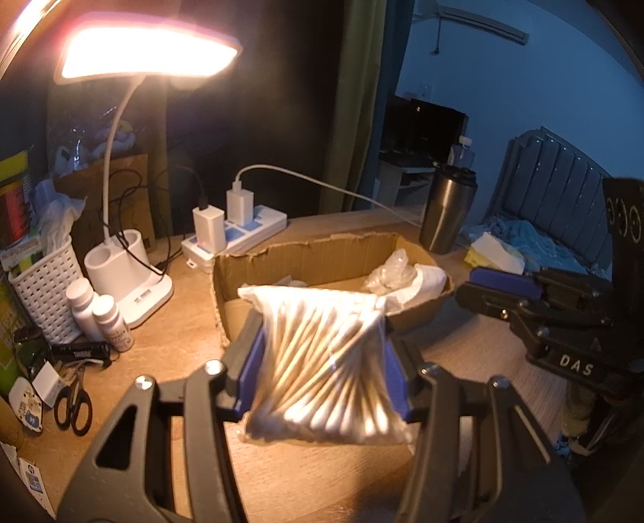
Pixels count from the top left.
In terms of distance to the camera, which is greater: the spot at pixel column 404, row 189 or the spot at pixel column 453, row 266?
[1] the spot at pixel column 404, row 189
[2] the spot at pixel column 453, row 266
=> 1
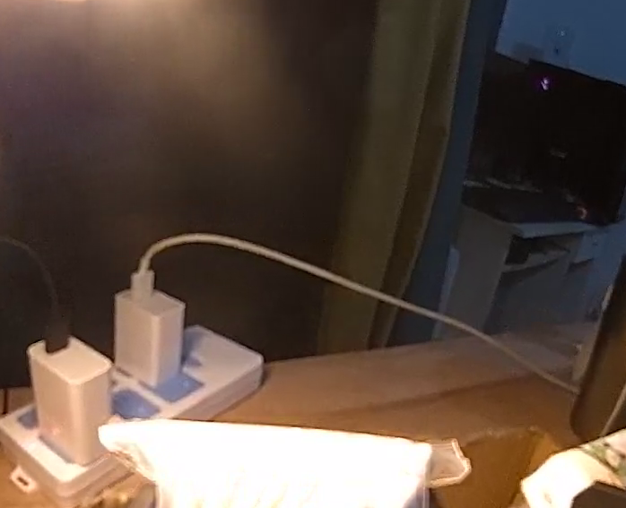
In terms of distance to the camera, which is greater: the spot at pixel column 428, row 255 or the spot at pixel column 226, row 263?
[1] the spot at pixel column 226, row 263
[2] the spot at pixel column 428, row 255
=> 2
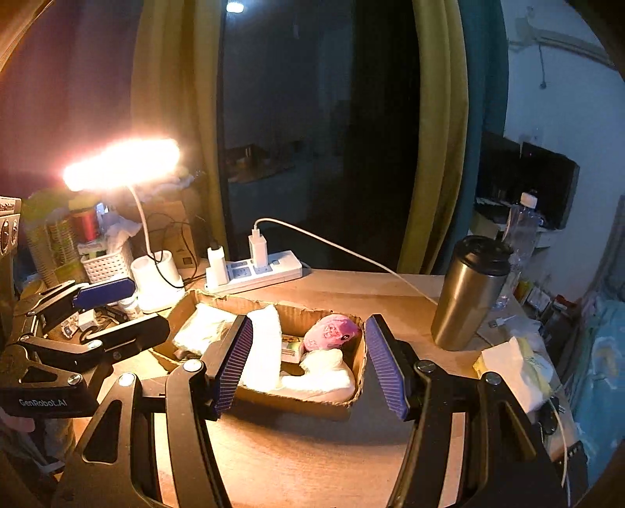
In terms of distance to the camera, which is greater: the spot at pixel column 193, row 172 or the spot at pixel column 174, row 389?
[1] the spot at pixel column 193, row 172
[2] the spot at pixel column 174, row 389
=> 1
